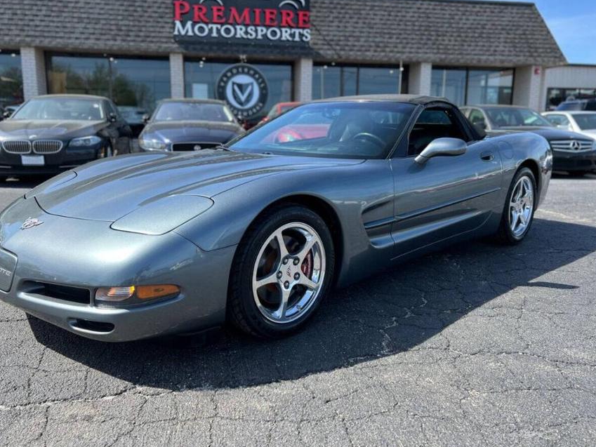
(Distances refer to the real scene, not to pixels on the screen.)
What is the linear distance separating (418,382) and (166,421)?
1065 mm

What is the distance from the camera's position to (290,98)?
54.7ft

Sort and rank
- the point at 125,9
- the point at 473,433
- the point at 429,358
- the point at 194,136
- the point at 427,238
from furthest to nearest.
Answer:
1. the point at 125,9
2. the point at 194,136
3. the point at 427,238
4. the point at 429,358
5. the point at 473,433

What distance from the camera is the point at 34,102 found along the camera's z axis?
8090mm

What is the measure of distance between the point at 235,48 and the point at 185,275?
13.2 m

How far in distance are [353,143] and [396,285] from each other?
3.24 ft

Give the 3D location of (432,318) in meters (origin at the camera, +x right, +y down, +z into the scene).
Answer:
(0.76, 0.54, 2.82)

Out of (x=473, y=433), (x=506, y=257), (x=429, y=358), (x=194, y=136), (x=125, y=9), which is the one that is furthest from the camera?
(x=125, y=9)

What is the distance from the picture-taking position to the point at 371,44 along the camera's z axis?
15095mm

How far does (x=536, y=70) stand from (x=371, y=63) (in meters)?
5.47

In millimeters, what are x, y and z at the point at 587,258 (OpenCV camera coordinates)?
(2348, 285, 4066)

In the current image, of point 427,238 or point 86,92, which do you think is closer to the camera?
point 427,238

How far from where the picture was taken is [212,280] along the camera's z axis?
213 cm

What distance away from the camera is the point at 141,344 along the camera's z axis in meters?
2.43

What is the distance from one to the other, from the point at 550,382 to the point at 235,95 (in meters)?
14.8

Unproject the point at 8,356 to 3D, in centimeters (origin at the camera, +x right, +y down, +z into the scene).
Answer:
(-135, 62, 230)

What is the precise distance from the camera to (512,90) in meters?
17.8

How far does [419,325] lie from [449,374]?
49 cm

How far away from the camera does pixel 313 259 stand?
2622 millimetres

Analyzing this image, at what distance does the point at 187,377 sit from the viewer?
2168 mm

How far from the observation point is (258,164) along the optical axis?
9.27ft

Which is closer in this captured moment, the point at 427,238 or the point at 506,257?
the point at 427,238

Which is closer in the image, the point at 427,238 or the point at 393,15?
the point at 427,238
